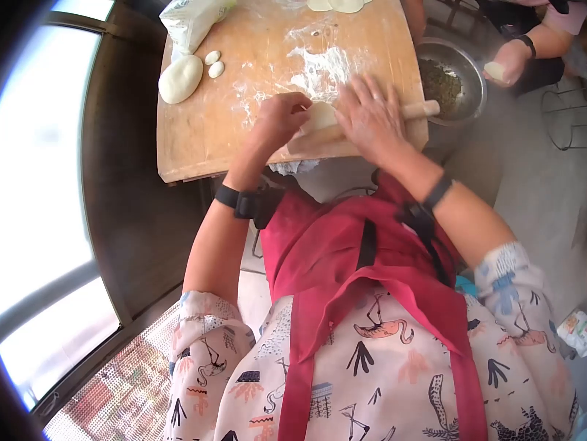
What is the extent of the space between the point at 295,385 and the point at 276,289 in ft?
0.906

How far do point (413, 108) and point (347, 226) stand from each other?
0.246 m

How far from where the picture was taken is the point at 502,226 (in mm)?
196

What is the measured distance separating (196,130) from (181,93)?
0.329 ft

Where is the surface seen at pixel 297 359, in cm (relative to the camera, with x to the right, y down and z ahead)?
(0.0, 12.1, 17.0)

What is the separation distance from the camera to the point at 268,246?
47.6cm

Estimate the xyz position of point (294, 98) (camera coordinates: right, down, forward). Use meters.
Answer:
(-0.003, -0.184, 0.306)

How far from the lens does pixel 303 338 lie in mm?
194

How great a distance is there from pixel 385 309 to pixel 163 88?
2.007 ft

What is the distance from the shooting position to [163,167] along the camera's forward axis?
491 millimetres

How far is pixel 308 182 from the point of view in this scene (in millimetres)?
961

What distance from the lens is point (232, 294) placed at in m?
0.306

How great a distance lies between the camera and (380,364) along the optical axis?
158 mm

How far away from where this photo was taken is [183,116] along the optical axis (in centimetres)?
44.6

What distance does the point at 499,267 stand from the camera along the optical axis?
0.175 metres

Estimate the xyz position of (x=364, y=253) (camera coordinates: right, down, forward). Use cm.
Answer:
(10.8, 5.1, 33.1)

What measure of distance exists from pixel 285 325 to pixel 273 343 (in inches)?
0.98
